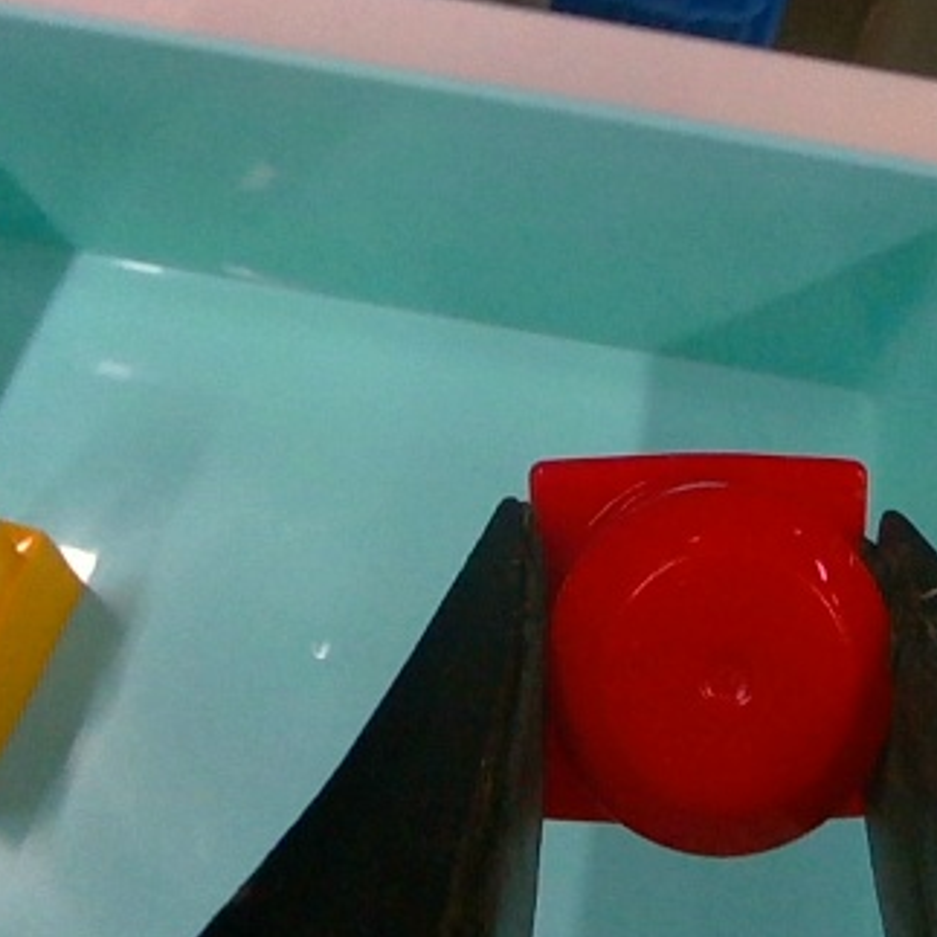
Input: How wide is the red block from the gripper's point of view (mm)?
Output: 25
